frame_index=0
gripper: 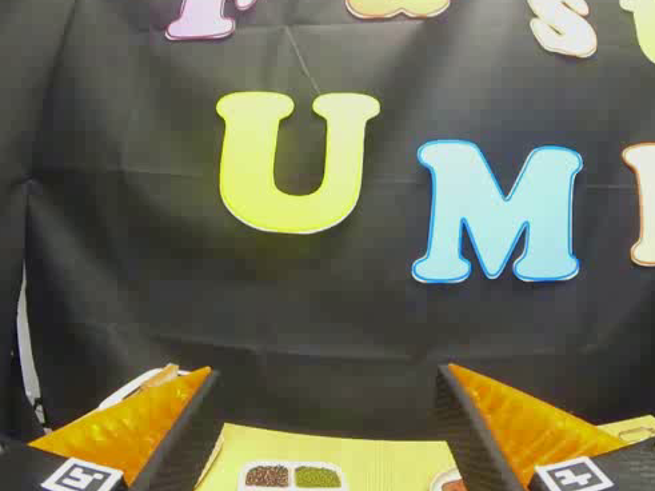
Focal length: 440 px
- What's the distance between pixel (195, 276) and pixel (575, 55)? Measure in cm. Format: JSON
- {"result_cm": 98.0}
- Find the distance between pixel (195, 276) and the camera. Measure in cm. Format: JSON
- {"result_cm": 81.2}
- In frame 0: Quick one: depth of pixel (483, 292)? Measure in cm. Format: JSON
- {"result_cm": 77.1}
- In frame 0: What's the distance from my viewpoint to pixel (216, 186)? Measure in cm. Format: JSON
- {"result_cm": 81.1}
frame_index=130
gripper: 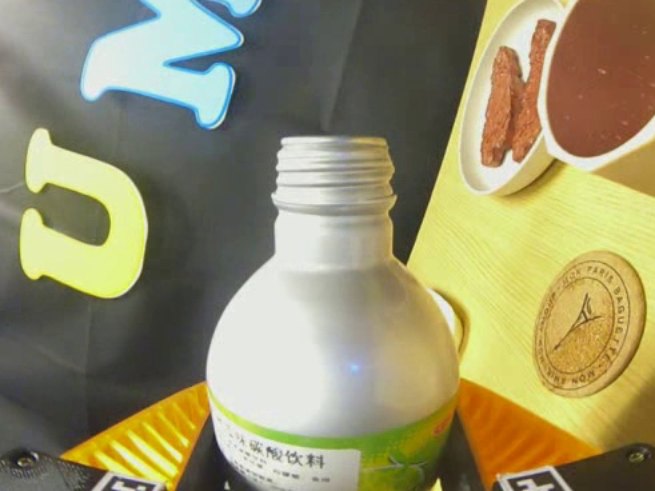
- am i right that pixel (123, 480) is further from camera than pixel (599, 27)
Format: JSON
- {"result": false}
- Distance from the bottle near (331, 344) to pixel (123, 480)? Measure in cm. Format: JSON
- {"result_cm": 5.9}
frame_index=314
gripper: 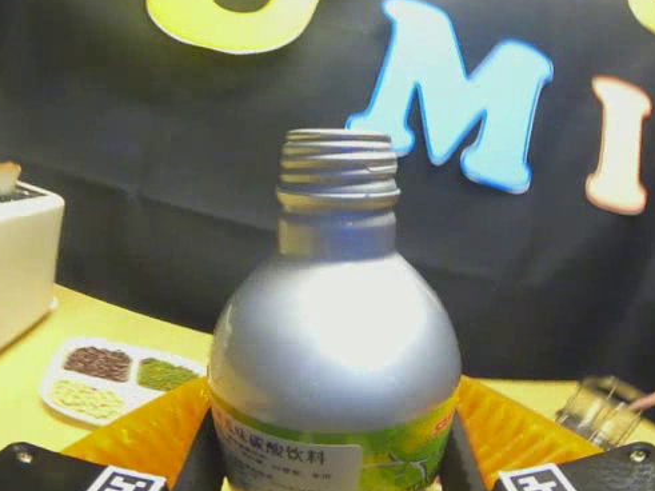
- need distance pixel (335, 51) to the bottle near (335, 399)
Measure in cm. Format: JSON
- {"result_cm": 62.4}
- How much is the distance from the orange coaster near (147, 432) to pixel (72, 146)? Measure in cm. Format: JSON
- {"result_cm": 59.7}
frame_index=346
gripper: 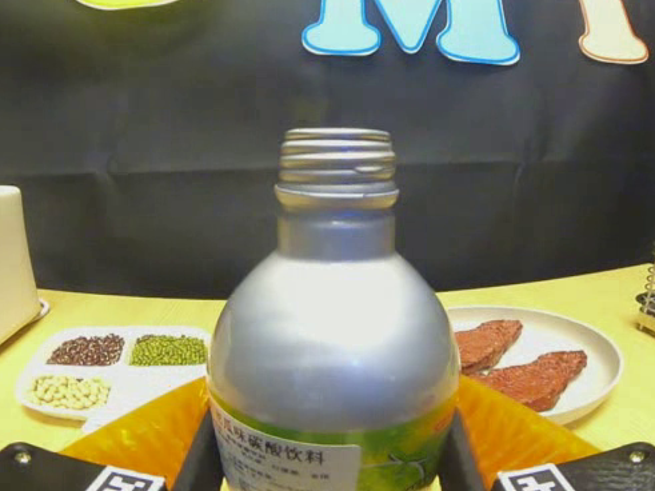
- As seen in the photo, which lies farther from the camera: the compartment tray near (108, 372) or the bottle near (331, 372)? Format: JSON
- {"result": "compartment tray"}
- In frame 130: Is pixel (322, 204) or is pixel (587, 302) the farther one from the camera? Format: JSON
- {"result": "pixel (587, 302)"}
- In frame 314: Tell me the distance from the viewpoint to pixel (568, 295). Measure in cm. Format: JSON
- {"result_cm": 72.8}
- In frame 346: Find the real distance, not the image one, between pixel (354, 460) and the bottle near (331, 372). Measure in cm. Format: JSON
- {"result_cm": 2.7}
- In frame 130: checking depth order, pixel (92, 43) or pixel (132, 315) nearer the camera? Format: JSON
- {"result": "pixel (92, 43)"}
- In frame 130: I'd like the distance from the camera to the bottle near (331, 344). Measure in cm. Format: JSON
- {"result_cm": 9.0}
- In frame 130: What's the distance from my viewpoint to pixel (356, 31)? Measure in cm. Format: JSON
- {"result_cm": 57.8}
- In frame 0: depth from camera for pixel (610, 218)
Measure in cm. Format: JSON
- {"result_cm": 76.0}
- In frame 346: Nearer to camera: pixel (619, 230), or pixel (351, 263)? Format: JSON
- {"result": "pixel (351, 263)"}
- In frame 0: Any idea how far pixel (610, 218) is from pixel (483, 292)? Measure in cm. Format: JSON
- {"result_cm": 32.8}
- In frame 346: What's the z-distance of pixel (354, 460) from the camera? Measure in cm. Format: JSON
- {"result_cm": 8.9}
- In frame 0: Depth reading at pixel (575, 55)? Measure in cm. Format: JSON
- {"result_cm": 77.8}
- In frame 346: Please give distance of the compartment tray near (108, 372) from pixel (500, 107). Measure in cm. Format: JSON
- {"result_cm": 60.1}
